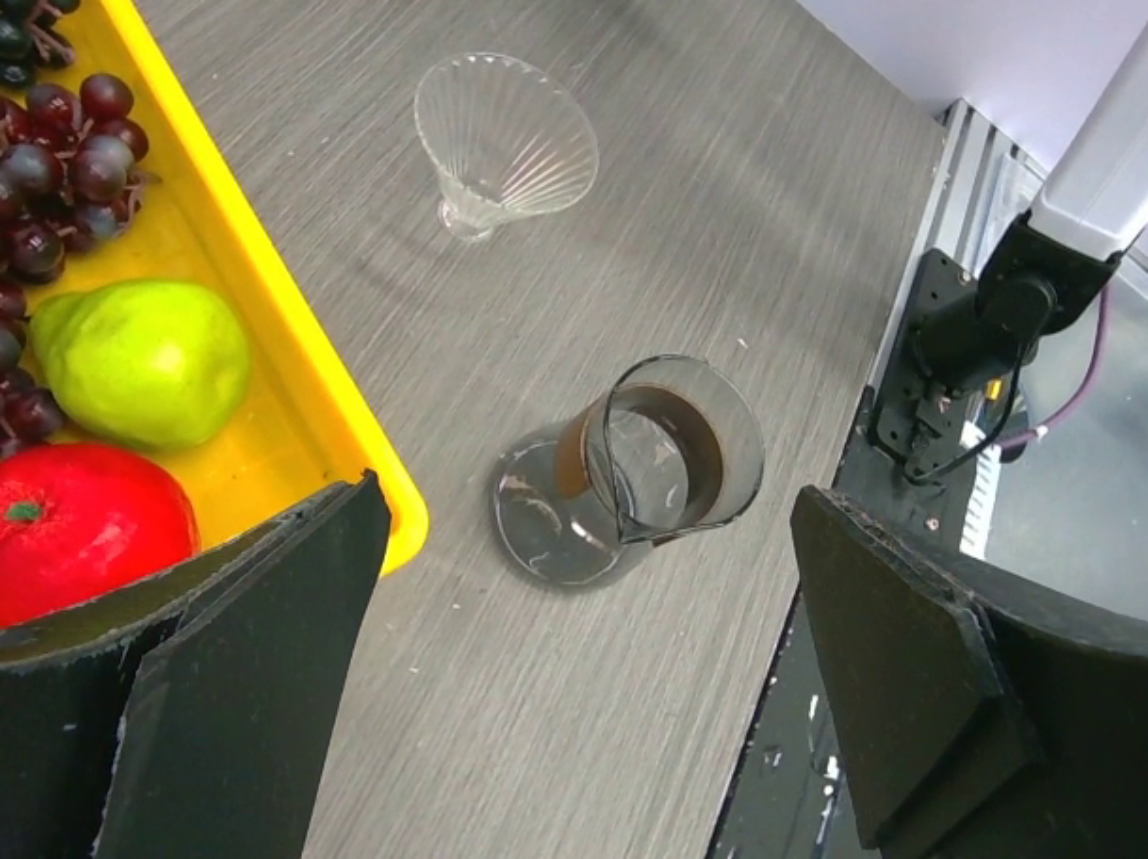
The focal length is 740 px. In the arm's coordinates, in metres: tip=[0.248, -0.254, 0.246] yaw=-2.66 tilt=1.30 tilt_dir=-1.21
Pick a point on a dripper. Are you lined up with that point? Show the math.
Dripper: at (502, 140)
Where the gripper would land, going straight down: (405, 629)
Gap right in the image ≈ 0.022 m
Gap up in the image ≈ 0.259 m
Image right, in the arm's axes = (cos(yaw), sin(yaw)) = (cos(-2.66), sin(-2.66)) = (-0.886, -0.463)
Image up, in the arm's axes = (-sin(yaw), cos(yaw)) = (0.463, -0.886)
Move = gap right × image right + gap up × image up = 0.022 × (-0.886, -0.463) + 0.259 × (0.463, -0.886) = (0.100, -0.240) m
Target = tip + move = (0.248, -0.254) + (0.100, -0.240) = (0.348, -0.494) m
Length of the move = √(0.100² + (-0.240)²) = 0.260 m
Lined up (within 0.02 m)? 0.260 ≥ 0.02, so no
